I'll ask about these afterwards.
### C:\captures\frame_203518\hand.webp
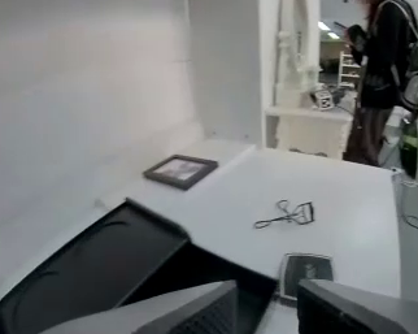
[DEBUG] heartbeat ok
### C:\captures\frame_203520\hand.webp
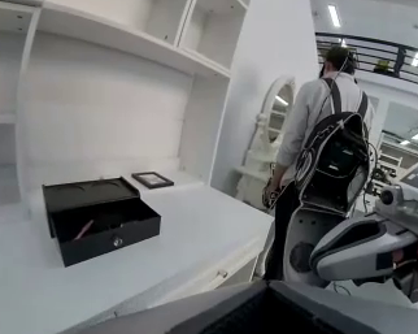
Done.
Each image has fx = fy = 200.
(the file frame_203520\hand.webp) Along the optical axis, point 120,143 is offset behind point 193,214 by 19.1 cm.
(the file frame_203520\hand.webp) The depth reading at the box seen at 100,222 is 51.0 cm.
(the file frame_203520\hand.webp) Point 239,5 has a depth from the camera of 72.9 cm.
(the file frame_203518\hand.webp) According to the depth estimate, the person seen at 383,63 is 66.4 cm from the camera.
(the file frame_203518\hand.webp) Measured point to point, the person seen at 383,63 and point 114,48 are 110.6 cm apart.
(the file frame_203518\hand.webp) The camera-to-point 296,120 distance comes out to 99.2 cm.
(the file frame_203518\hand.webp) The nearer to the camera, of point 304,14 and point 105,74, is point 105,74.
